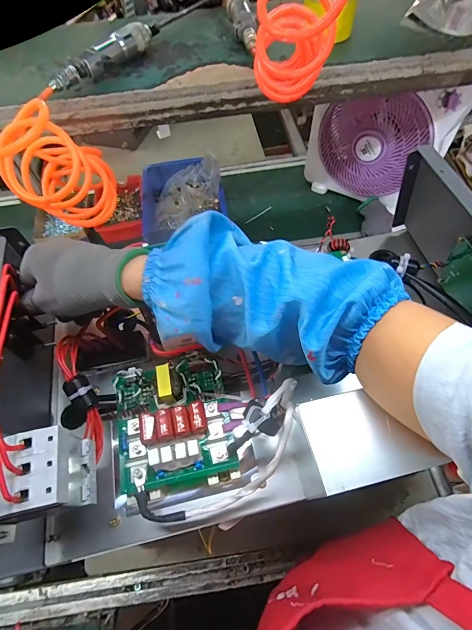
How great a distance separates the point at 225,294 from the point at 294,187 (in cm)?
84.2

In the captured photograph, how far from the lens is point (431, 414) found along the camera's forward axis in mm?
219

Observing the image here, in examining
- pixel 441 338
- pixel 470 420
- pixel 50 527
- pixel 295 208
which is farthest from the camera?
pixel 295 208

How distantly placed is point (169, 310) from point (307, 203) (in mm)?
818

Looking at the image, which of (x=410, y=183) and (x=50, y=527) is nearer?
(x=50, y=527)

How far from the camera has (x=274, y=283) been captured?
27.6 centimetres

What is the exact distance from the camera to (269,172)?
41.61 inches

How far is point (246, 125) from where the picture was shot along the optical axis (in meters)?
1.15

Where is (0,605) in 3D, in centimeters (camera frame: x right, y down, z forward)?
(-36.6, 45.2, 53.4)

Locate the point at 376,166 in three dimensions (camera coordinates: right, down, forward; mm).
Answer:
(348, -368, 850)

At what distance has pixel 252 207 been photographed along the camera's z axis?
98.2cm

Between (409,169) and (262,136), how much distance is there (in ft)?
5.02

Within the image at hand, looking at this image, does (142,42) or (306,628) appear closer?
(306,628)

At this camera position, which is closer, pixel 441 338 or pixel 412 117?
pixel 441 338

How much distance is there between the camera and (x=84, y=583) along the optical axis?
553mm

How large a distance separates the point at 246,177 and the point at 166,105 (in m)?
0.50

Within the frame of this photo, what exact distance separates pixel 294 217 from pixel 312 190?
137mm

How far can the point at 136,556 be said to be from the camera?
568 millimetres

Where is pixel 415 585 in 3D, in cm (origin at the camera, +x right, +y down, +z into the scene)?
(10.5, 15.7, 19.9)

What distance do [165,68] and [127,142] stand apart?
2.070ft

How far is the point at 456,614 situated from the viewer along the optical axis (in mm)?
171

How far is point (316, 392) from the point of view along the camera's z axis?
370mm

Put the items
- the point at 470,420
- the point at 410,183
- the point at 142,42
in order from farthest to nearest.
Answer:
the point at 142,42
the point at 410,183
the point at 470,420
